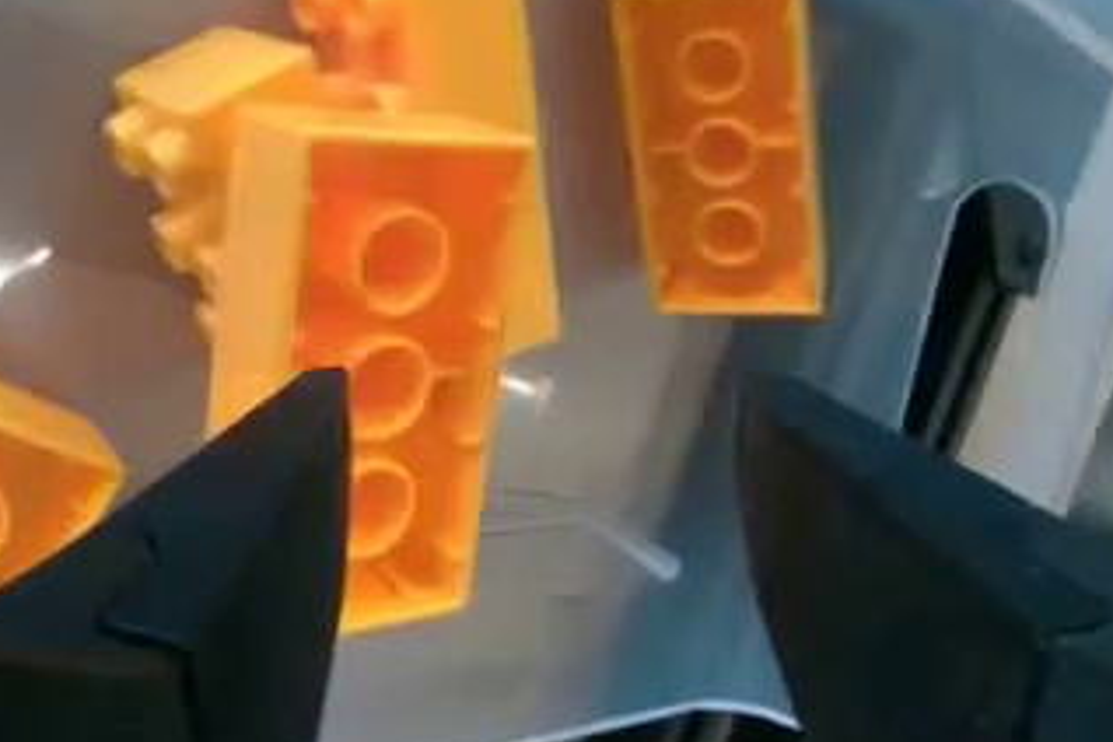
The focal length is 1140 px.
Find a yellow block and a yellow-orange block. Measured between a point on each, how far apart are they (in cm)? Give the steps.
Yellow block: pixel (372, 194), depth ≈ 12.8 cm
Yellow-orange block: pixel (708, 19), depth ≈ 20.2 cm
Offset across the image ≈ 6.4 cm
Depth offset = 20.2 − 12.8 = 7.4 cm
Total distance = √(offset across the image² + depth offset²) = √(6.4² + 7.4²) = 9.8 cm
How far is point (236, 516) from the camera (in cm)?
7.4
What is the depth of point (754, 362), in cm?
25.5
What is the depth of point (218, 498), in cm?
7.6
